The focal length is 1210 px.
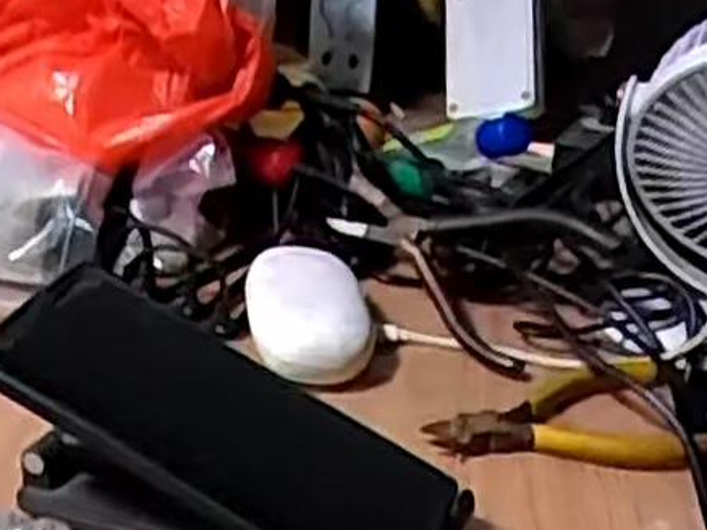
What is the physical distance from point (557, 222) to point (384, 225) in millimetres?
91

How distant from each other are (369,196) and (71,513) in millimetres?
255

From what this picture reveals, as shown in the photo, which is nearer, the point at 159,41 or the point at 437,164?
the point at 159,41

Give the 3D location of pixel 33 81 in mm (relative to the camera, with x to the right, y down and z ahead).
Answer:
(-171, -98, 650)

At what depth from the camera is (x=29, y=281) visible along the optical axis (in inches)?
23.81

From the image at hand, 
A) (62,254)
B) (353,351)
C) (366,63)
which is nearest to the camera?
(353,351)

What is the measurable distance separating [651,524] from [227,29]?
1.053ft

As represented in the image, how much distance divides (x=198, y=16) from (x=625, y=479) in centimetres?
30.8

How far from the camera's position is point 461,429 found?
0.502m

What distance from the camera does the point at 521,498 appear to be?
0.479 metres

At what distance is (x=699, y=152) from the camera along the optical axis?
603 mm

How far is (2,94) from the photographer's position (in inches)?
25.89

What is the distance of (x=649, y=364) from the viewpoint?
1.848 ft

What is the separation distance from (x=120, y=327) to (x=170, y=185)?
21.6cm

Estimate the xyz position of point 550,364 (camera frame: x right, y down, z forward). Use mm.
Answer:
(93, 47, 572)

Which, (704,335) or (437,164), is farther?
(437,164)

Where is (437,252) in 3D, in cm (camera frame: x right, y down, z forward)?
(4.4, -0.6, 63.0)

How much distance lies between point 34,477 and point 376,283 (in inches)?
9.97

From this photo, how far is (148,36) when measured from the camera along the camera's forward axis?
63.8 centimetres

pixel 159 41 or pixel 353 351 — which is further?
pixel 159 41

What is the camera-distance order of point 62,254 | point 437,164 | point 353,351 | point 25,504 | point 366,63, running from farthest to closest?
point 366,63
point 437,164
point 62,254
point 353,351
point 25,504

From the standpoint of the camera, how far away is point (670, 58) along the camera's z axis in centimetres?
58.6

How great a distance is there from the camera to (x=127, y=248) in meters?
0.617
